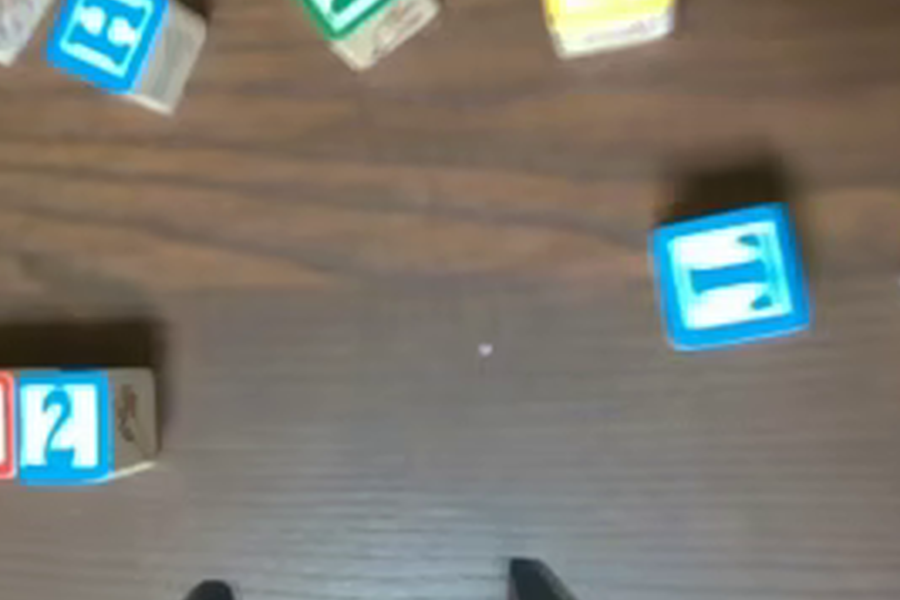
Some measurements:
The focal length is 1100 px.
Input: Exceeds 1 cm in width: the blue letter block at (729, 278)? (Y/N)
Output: Y
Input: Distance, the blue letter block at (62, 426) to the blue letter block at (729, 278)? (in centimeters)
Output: 18 cm
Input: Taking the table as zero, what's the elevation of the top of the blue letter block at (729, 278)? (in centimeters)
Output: 3 cm
